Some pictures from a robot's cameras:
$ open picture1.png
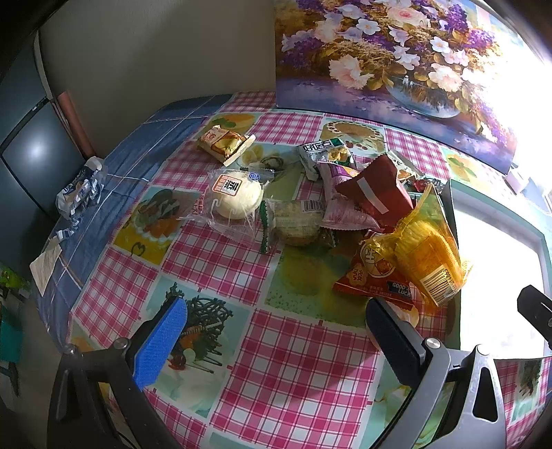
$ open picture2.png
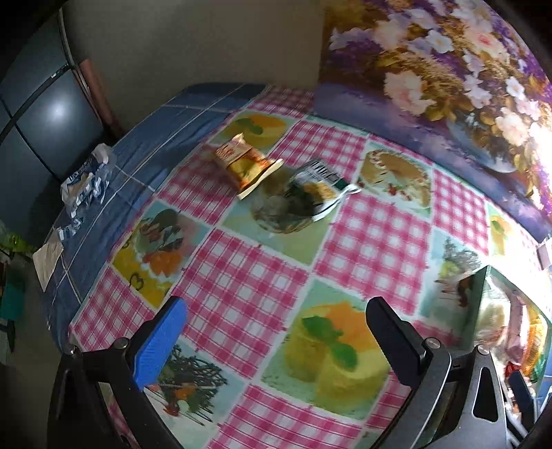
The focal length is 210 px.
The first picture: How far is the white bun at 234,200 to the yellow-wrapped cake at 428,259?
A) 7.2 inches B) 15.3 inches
A)
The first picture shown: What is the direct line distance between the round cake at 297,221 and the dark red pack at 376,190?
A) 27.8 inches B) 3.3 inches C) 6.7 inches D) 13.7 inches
B)
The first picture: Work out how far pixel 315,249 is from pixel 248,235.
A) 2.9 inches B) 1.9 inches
A)
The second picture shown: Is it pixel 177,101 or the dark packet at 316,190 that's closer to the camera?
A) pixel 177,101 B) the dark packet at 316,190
B)
